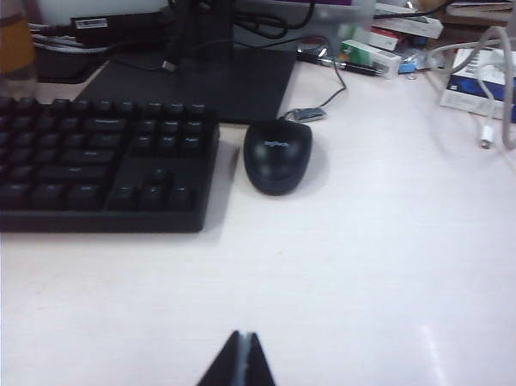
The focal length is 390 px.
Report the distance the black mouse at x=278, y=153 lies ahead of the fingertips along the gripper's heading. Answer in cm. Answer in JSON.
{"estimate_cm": 23.3}

